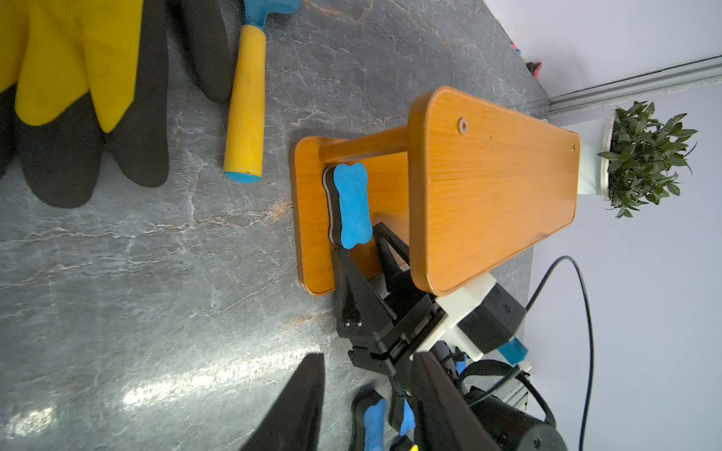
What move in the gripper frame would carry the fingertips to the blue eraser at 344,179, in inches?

0.6 in to the left, 0.8 in up, 5.9 in forward

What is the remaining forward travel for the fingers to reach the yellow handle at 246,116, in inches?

approximately 4.9 in

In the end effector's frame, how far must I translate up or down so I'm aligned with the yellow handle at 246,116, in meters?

0.070 m up

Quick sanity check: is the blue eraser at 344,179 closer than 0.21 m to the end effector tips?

yes

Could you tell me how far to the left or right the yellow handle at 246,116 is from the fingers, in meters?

0.081 m to the left

